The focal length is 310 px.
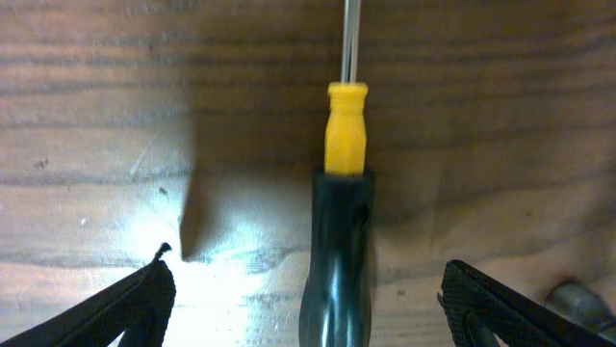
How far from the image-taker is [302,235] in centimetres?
10.6

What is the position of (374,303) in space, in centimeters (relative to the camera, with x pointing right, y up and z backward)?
(2.6, -4.8, -11.5)

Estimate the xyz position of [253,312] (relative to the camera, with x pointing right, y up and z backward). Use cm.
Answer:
(-1.9, -5.2, -11.4)

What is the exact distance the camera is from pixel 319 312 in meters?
0.095

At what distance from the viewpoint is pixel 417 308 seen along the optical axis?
116 millimetres

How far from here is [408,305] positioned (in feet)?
0.379

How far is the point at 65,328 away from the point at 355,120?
78 mm

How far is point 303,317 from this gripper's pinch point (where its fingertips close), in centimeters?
1.4

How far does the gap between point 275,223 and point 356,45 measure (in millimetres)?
60

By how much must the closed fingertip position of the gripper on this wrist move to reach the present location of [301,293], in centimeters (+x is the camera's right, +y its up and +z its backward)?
(-0.1, -0.9, -1.8)

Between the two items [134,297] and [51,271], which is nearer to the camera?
[134,297]

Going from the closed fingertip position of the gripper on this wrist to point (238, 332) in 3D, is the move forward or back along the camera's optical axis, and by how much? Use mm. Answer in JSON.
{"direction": "forward", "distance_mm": 22}

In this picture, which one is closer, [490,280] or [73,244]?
[490,280]

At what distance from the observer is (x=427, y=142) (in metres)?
0.098

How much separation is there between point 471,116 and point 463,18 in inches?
1.11

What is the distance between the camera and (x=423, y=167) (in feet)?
0.330

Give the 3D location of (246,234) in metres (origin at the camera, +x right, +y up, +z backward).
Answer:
(-0.020, -0.021, -0.105)

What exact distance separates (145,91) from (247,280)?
0.230 ft

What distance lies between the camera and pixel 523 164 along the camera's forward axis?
10.1cm

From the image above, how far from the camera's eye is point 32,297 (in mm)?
108

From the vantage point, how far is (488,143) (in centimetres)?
9.9

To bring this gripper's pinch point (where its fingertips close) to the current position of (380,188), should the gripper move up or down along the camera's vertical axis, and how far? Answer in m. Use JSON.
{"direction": "up", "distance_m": 0.030}

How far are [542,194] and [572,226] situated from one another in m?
0.018

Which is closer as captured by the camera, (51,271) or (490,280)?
(490,280)
